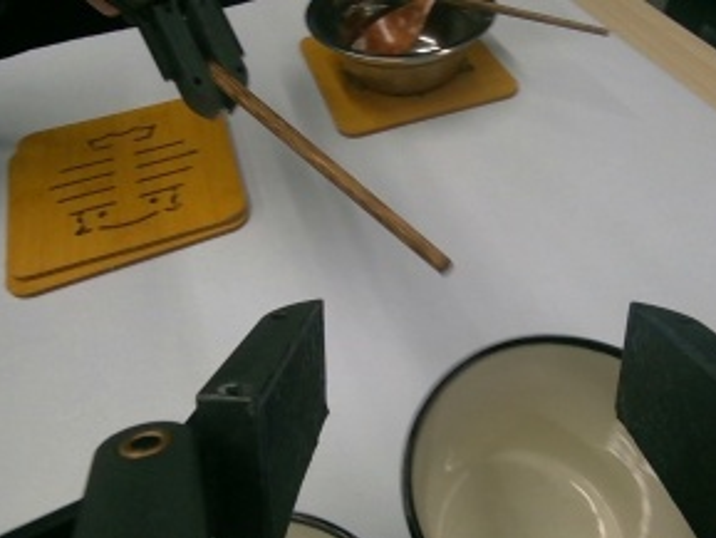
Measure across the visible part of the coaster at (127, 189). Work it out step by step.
Real span: about 14.3 cm
Edges: (7, 219), (236, 162)
Span in pixels = sqrt((236 - 7)^2 + (219 - 162)^2) = 236 px
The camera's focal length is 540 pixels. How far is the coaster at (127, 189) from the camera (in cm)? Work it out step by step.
Depth = focal length * real span / span in pixels = 540 * 14.3 / 236 = 32.7 cm
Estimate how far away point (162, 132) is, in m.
0.375
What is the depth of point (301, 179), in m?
0.355
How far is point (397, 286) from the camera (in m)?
0.301
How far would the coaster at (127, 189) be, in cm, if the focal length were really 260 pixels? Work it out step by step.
Depth = focal length * real span / span in pixels = 260 * 14.3 / 236 = 15.8 cm
